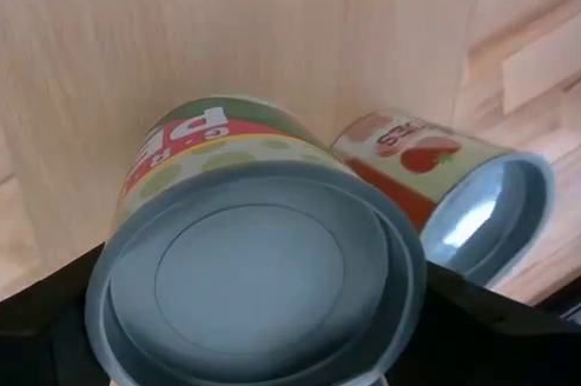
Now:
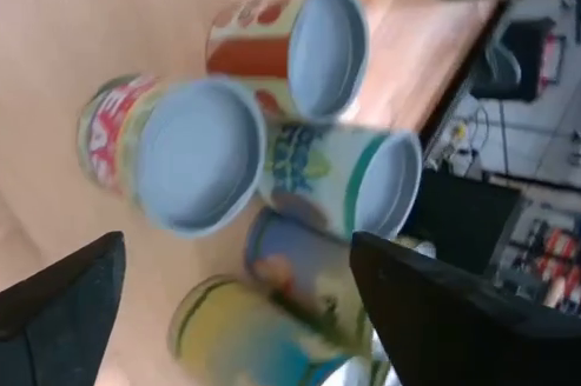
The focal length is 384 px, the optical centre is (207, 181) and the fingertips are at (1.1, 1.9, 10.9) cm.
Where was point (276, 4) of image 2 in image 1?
[435, 148]
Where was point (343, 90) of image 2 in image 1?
[483, 265]
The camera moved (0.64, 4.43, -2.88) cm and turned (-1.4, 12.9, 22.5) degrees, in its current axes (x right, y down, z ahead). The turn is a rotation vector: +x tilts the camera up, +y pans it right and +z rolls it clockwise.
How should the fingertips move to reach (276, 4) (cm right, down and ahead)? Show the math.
In image 1: (435, 148)
Lens distortion: small
With the camera's turn undone = (435, 148) rotated by (1.4, -12.9, -22.5) degrees = (305, 81)
Disparity in y = 81 - 4 = 77 px
Pixels from centre = 81 - 181 = -100 px
Depth = (focal length × move down - pixels from centre × move ahead) / disparity = (384 × 4.43 - (-100) × (-2.88)) / 77 = (1701.12 - 288) / 77 = 1413.12 / 77 = 18.4 cm
Right of the camera = (x - centre x) × depth / focal length = (276 - 207) × 18.4 / 384 = 3.3 cm
Down from the camera = (y - centre y) × depth / focal length = (4 - 181) × 18.4 / 384 = -8.5 cm
Offset = (right, down, depth) - fingertips = (3.3, -8.5, 18.4) - (1.1, 1.9, 10.9) = (2.2, -10.4, 7.5) cm
Between the fingers? no
